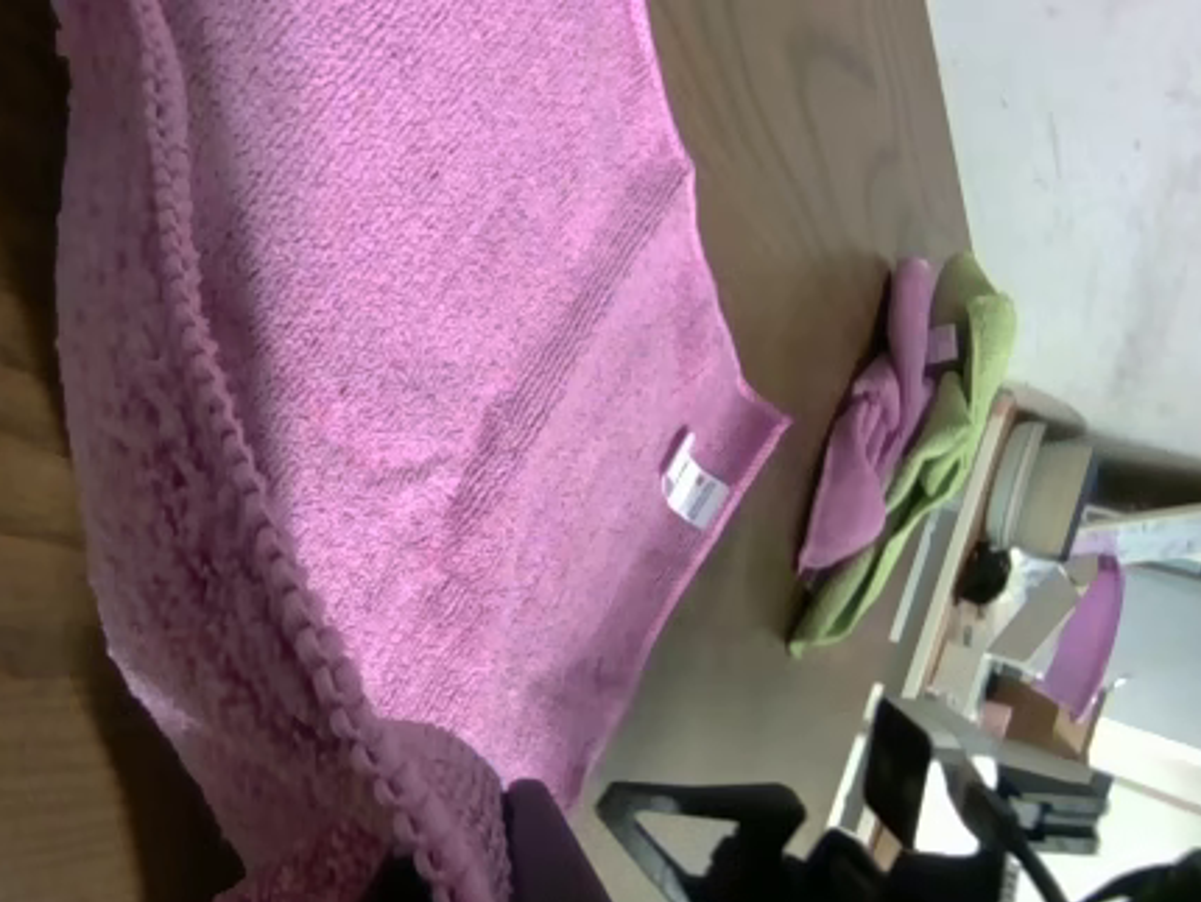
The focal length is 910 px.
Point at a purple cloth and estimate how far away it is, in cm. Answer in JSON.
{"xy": [892, 392], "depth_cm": 51.8}
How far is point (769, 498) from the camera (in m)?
0.473
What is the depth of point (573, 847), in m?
0.076
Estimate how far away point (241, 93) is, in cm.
15.7
